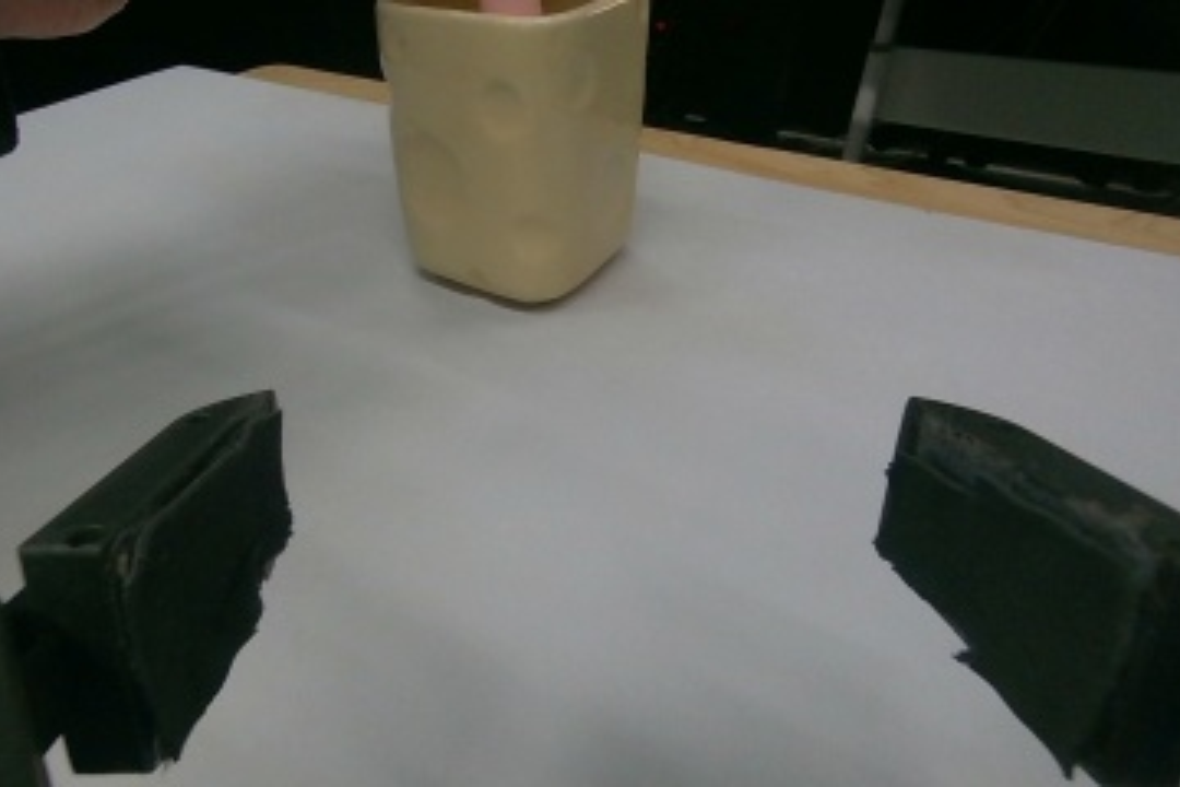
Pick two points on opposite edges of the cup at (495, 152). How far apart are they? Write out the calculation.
Physical span ≈ 9.8 cm
Edge pixels: (394, 152), (637, 152)
Span in pixels = 637 - 394 = 243 px
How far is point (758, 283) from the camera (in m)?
0.306
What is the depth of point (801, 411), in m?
0.241
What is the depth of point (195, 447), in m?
0.076
